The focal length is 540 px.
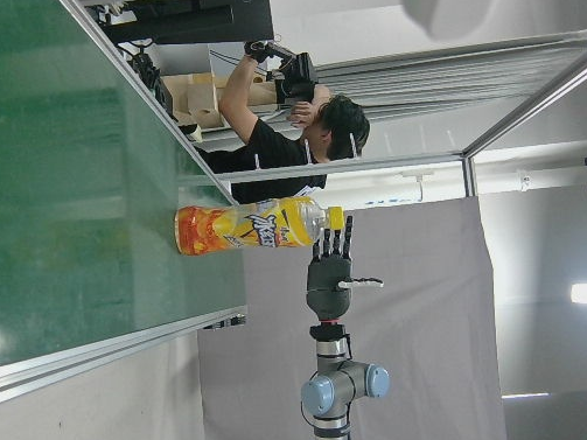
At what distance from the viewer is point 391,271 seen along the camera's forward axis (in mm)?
1690

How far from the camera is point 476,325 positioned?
1675 millimetres

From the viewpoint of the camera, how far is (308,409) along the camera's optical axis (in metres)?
1.15

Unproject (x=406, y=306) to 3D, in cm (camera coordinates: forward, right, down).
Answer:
(167.9, 35.1, 26.9)

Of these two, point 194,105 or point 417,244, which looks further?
point 194,105

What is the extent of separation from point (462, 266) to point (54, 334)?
1.53m

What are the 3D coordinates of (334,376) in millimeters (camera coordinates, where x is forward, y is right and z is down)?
(1204, 92, 352)

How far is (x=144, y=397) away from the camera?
1097 millimetres

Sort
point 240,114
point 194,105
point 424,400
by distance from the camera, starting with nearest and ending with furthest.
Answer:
point 424,400
point 194,105
point 240,114

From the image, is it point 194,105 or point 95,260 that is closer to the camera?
point 95,260

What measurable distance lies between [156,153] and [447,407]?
53.47 inches

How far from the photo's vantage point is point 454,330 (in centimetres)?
167.2

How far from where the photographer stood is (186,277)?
2.387ft

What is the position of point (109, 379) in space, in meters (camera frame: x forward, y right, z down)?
(0.925, -0.323, 0.280)

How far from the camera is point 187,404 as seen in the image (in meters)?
1.46

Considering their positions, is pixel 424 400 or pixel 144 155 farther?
pixel 424 400

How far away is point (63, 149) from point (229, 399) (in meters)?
1.42

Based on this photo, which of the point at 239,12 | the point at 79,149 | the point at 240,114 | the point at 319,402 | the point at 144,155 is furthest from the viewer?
the point at 240,114

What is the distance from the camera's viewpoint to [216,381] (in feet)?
5.46

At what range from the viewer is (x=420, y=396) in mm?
1650

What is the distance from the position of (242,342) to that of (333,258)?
0.52 meters

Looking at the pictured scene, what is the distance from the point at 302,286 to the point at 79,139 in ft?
4.35

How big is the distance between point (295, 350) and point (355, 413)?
264 millimetres
